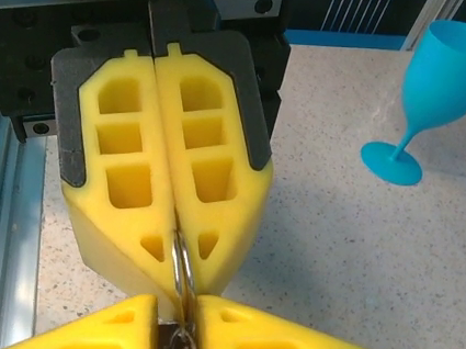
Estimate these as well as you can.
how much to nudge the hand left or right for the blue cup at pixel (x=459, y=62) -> 258 millimeters to the right
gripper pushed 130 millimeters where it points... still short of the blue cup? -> yes
